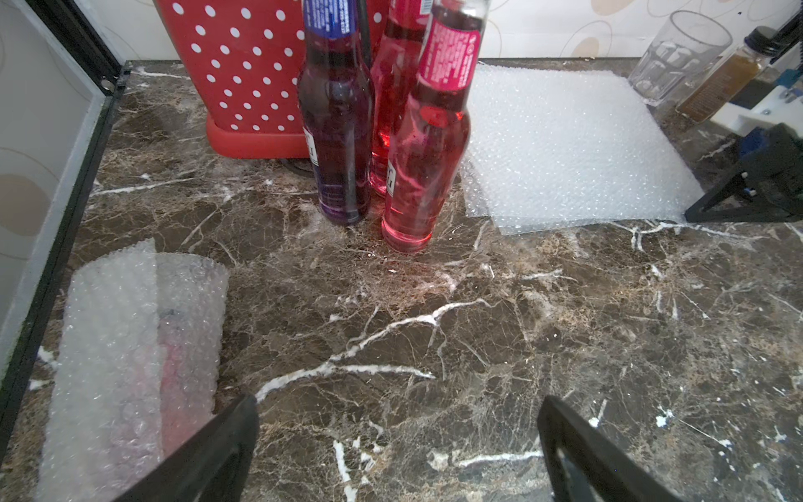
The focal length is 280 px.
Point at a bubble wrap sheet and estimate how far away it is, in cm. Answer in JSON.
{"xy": [146, 300], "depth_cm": 18.8}
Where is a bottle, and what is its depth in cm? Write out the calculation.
Location: (336, 89)
Opposite edges: (301, 112), (372, 112)
Span in pixels = 372 - 301 = 71 px
True span: about 4.8 cm
Distance from the camera = focal length * true span / span in pixels = 280 * 4.8 / 71 = 18.9 cm
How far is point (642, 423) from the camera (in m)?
0.243
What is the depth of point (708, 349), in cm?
27.9
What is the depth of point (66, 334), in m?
0.182
